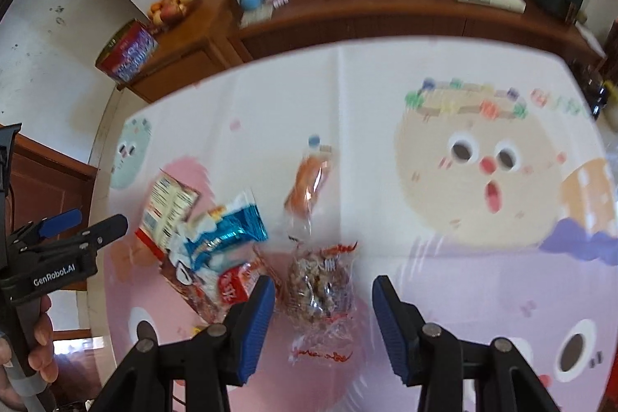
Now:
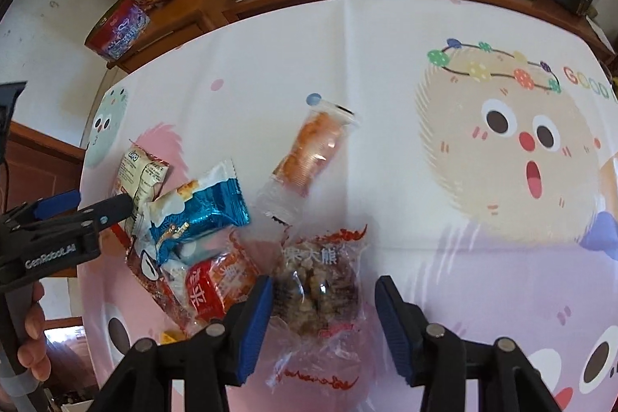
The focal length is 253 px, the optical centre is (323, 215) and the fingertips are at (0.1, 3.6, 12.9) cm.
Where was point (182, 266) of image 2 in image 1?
[213, 273]
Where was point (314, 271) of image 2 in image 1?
[319, 276]
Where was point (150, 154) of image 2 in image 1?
[180, 182]
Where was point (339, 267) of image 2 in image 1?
[337, 273]
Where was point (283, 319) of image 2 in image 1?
[298, 311]
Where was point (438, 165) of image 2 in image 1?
[410, 192]
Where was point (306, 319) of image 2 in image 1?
[315, 310]
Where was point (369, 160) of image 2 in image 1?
[357, 188]
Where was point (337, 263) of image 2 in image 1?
[336, 269]
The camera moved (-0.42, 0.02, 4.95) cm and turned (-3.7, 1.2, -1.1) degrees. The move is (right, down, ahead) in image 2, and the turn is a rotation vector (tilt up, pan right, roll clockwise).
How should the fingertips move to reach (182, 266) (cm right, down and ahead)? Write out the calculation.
Match in image 1: (213, 273)
Lens distortion: too large to triangulate
Estimated depth ≈ 14.7 cm
Right of the camera ≈ -9.3 cm
Down from the camera ≈ 3.4 cm
Offset = (right, down, depth) − fingertips = (-9.3, 3.4, 14.7) − (0.1, 3.6, 12.9) = (-9.4, -0.2, 1.8) cm
If I closed now, would that point be between the fingertips? no
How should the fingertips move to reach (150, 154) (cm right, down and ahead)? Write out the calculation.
Match in image 1: (180, 182)
Lens distortion: too large to triangulate
Estimated depth ≈ 17.0 cm
Right of the camera ≈ -14.3 cm
Down from the camera ≈ -5.1 cm
Offset = (right, down, depth) − fingertips = (-14.3, -5.1, 17.0) − (0.1, 3.6, 12.9) = (-14.4, -8.7, 4.1) cm
If I closed now, would that point be between the fingertips? no
